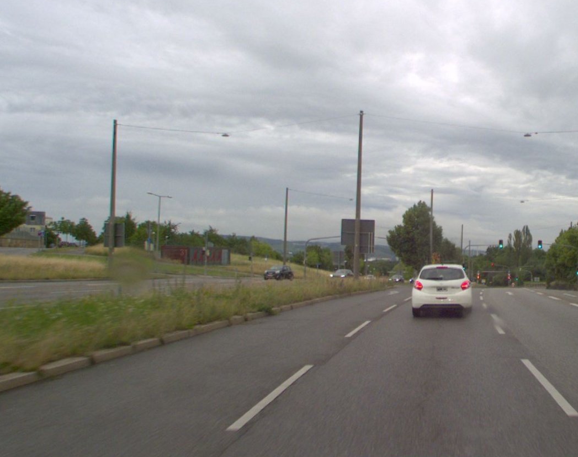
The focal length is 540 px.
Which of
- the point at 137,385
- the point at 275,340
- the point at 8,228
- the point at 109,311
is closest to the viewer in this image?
the point at 137,385

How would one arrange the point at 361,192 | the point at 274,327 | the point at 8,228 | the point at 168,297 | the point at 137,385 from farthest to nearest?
the point at 8,228
the point at 361,192
the point at 168,297
the point at 274,327
the point at 137,385

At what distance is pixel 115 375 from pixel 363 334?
480cm

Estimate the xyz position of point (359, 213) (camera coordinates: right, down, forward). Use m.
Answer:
(5.02, -1.00, 36.72)

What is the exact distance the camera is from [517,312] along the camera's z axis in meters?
14.5

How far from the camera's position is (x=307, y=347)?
9.42 m

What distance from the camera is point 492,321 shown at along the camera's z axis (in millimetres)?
12344

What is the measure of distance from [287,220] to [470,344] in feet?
211

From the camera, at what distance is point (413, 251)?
62.2 metres

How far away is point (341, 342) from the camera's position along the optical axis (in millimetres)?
9825

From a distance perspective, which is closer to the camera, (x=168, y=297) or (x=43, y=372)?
(x=43, y=372)

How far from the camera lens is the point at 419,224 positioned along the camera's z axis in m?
61.4

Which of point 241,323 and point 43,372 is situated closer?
point 43,372

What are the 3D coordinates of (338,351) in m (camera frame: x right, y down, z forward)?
(0.86, 1.99, 8.81)

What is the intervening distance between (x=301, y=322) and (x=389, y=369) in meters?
6.59

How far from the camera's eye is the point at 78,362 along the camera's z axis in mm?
8584

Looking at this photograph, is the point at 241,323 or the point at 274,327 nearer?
the point at 274,327

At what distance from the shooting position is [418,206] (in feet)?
204

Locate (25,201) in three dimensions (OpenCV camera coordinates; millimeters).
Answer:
(-18919, -1861, 47153)

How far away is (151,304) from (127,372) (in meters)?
3.73

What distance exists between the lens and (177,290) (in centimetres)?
1514

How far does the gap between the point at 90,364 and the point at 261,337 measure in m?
3.15

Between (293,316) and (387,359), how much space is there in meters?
7.35
